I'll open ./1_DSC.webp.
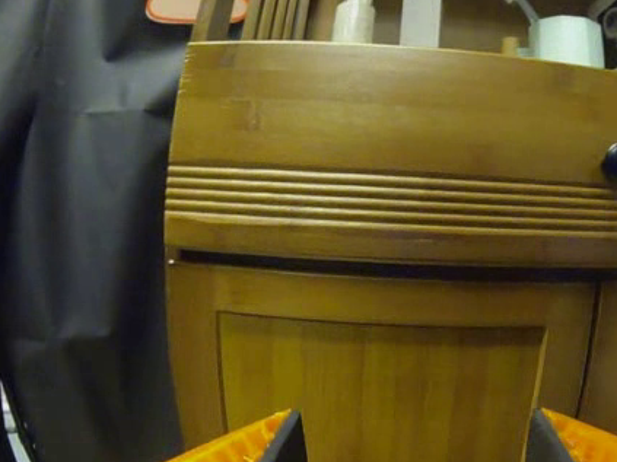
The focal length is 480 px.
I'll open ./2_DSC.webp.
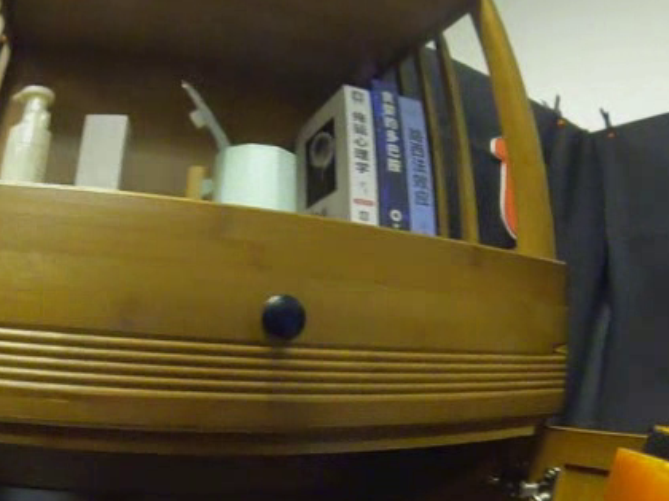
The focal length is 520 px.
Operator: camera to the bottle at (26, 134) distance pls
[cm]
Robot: 46.0 cm
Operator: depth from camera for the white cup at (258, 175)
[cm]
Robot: 46.5 cm
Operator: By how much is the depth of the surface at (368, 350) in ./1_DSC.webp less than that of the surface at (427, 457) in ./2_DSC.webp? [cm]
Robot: 22.9 cm
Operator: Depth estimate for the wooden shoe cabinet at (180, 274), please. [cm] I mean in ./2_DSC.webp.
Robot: 25.5 cm
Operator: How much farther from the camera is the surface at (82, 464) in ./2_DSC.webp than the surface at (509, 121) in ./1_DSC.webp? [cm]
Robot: 24.0 cm
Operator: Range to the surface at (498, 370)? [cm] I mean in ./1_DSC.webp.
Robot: 26.4 cm
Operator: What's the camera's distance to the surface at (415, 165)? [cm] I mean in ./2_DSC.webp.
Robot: 61.4 cm
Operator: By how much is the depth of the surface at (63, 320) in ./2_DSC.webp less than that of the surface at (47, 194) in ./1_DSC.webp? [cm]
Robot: 38.3 cm
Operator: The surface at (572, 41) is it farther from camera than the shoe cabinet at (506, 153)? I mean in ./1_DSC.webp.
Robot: yes
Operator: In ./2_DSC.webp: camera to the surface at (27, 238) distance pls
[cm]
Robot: 22.3 cm
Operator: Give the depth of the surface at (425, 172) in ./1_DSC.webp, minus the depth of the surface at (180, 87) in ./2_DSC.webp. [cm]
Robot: -44.5 cm
